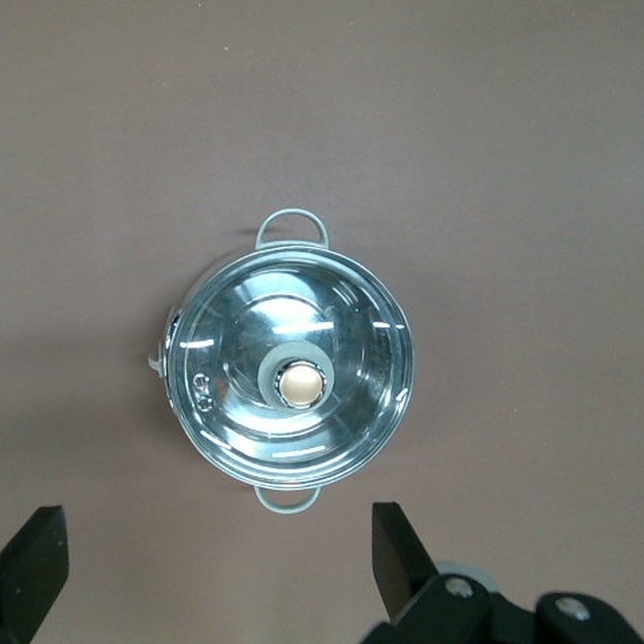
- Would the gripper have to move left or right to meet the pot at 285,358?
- right
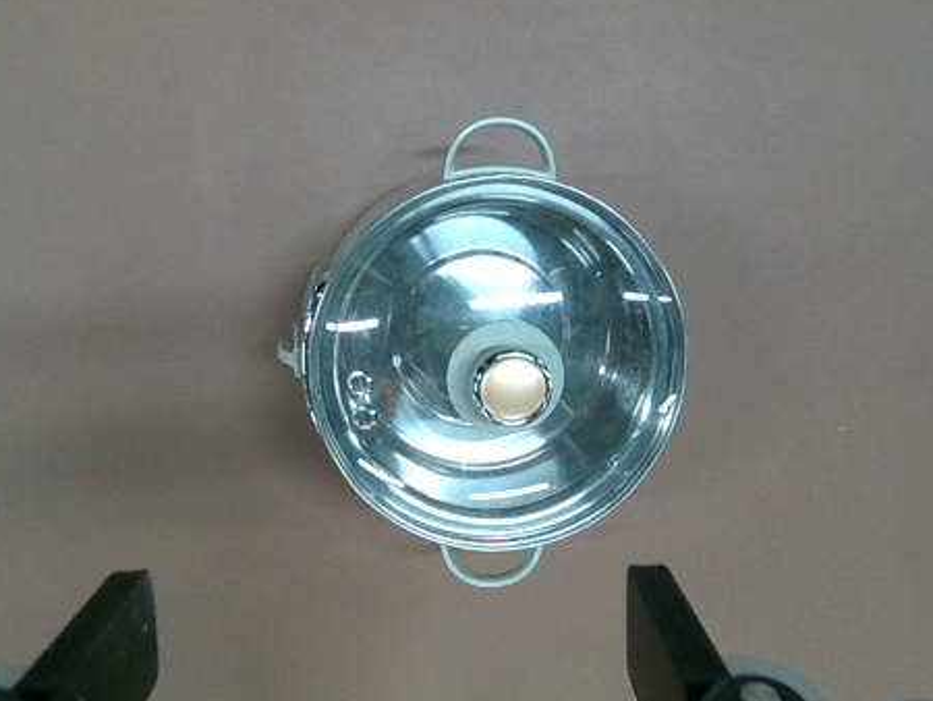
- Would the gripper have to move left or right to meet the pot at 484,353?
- right
